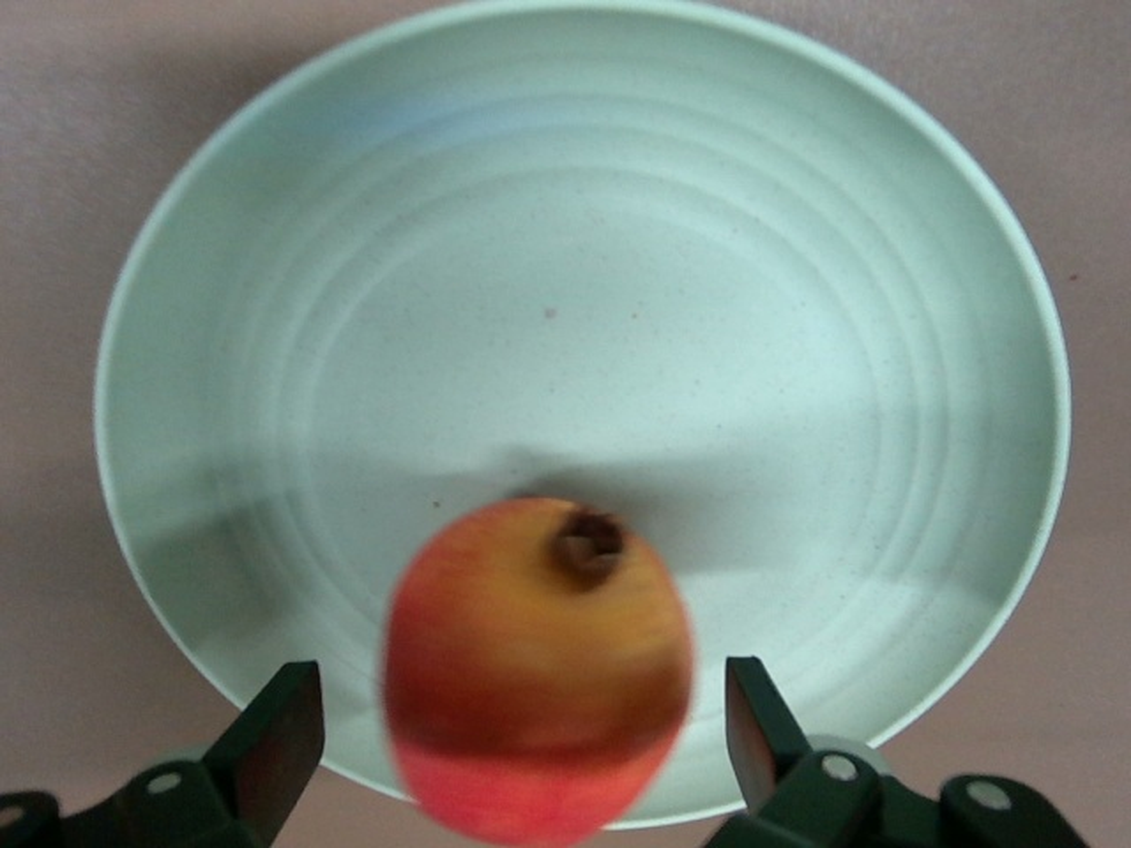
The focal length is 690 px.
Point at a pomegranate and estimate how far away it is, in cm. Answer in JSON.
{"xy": [536, 666], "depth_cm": 14.8}
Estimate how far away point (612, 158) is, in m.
0.16
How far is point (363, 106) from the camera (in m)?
0.14
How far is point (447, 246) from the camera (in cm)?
16.6
